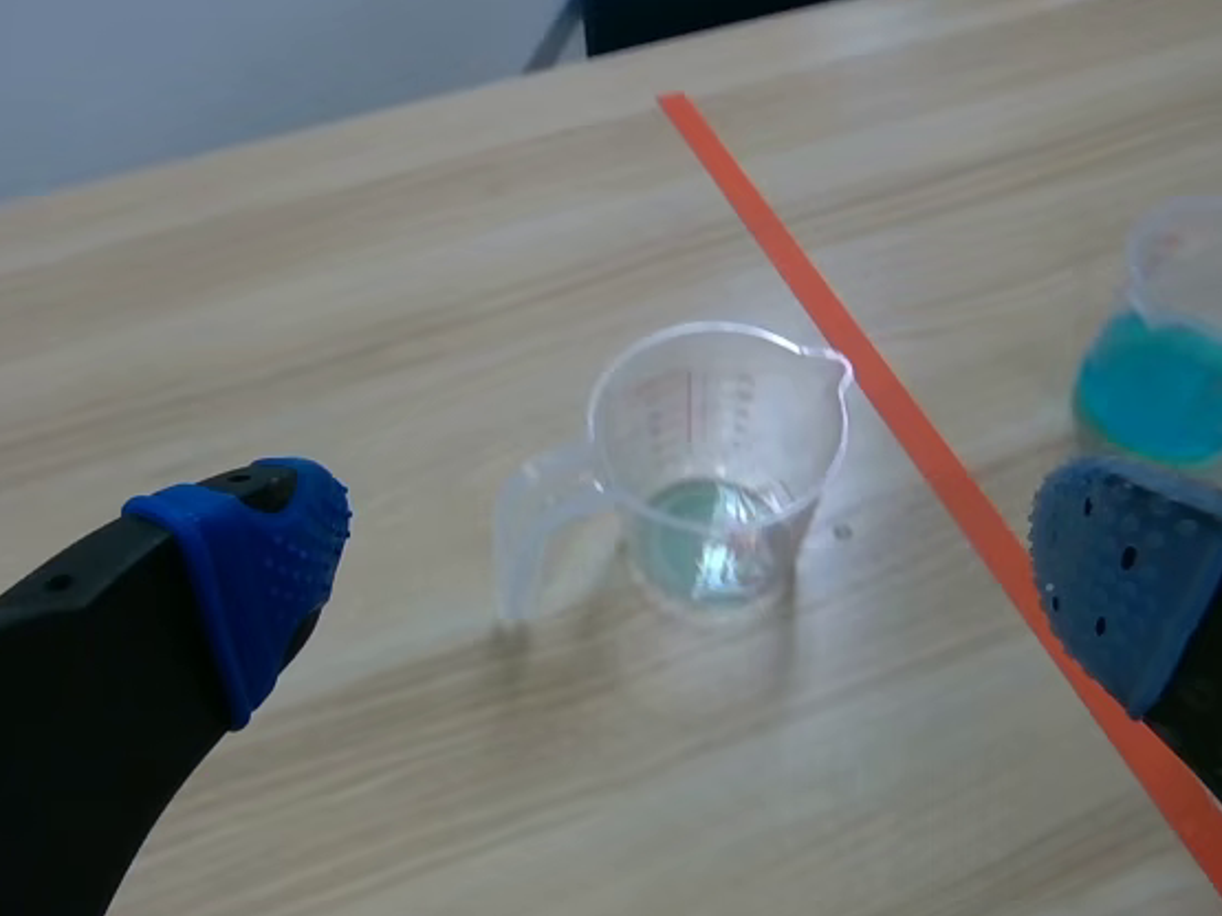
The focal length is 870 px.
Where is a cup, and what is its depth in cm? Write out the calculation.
Pixel: (714, 441)
Opposite edges: (662, 330), (683, 605)
Span in the image = sqrt((683 - 662)**2 + (605 - 330)**2) = 276 px
True span ~ 11.4 cm
Distance = focal length * true span / span in the image = 870 * 11.4 / 276 = 35.9 cm
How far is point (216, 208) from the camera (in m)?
0.530
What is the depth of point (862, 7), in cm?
64.9
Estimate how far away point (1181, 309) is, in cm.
41.6
